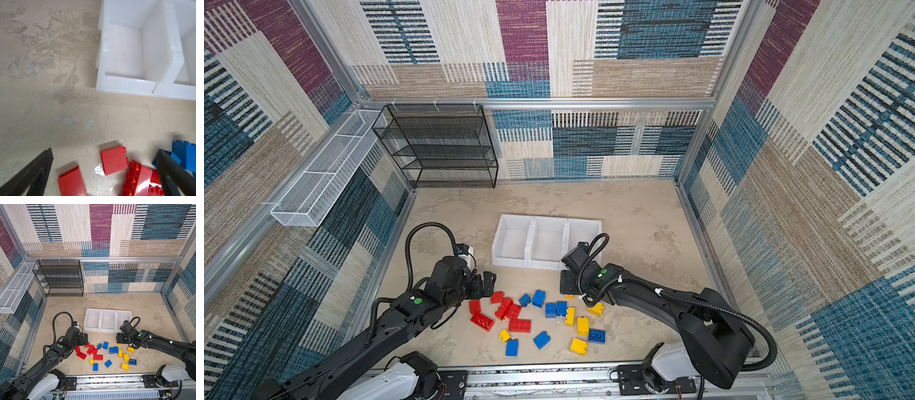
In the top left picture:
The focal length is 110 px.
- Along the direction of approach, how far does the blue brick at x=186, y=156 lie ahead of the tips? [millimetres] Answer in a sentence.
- Measured along the approach axis, the fingertips are short of the blue brick at x=186, y=156 by 60 millimetres.
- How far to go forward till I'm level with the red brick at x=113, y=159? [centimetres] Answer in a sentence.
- Along where the gripper points, the separation between its tips and the red brick at x=113, y=159 is 5.2 centimetres.
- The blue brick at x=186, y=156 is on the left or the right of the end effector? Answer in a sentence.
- Horizontally, the blue brick at x=186, y=156 is offset from the gripper to the right.
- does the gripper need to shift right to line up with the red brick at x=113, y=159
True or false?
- true
